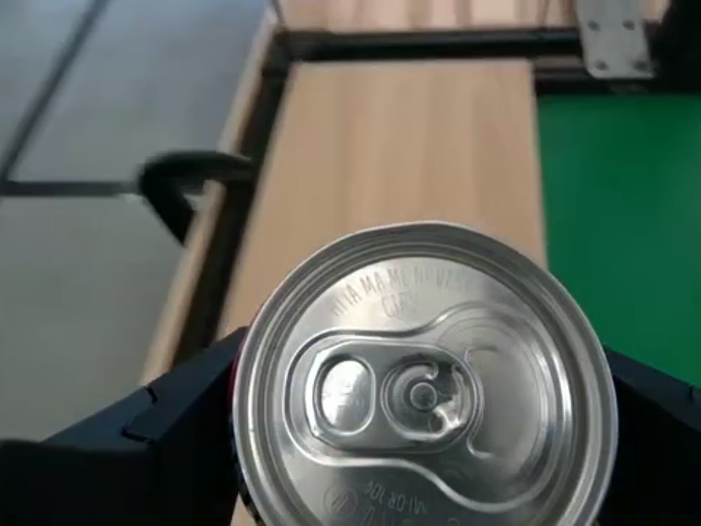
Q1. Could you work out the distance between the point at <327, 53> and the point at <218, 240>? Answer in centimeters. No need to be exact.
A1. 22 centimeters.

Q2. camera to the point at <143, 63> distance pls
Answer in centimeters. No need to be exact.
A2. 200 centimeters.

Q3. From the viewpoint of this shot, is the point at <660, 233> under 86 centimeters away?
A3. Yes.

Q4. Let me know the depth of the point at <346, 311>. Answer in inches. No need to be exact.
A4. 3 inches.

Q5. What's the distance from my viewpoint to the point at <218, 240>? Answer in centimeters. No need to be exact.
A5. 36 centimeters.

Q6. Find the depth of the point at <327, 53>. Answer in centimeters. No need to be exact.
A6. 46 centimeters.

